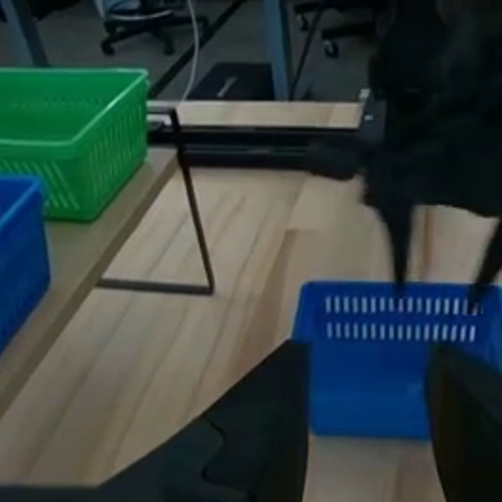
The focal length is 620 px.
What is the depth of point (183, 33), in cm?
355.6
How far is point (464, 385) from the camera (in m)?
0.086
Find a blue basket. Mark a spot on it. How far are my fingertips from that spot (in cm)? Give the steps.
Where the fingertips would meet: pixel (376, 374), depth ~ 11.0 cm
Blue basket: pixel (402, 360), depth ~ 46.3 cm
Forward = object depth - fingertip depth = 46.3 - 11.0 = 35.3 cm
Right of the fingertips ~ 5.2 cm
Down from the fingertips ~ 5.1 cm
Distance = sqrt(forward**2 + right**2 + down**2) = sqrt(35.3**2 + 5.2**2 + 5.1**2) = 36.0 cm
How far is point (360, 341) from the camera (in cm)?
46.0
